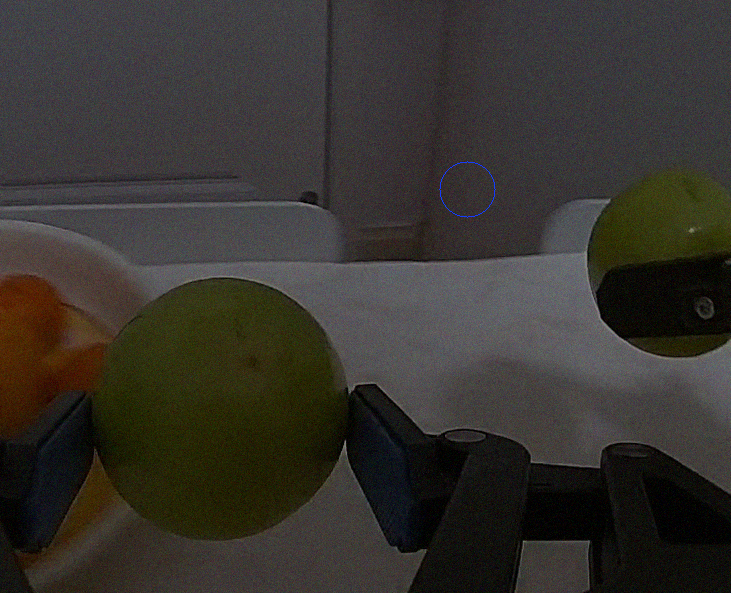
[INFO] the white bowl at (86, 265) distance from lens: 31.2 cm
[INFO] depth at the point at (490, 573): 7.5 cm
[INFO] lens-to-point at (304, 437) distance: 13.3 cm
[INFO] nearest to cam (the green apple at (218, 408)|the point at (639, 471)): the point at (639, 471)
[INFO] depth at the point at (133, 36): 113.5 cm
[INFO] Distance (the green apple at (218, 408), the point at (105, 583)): 15.0 cm
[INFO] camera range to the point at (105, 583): 23.6 cm
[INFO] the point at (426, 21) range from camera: 119.1 cm
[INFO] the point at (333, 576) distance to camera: 25.0 cm
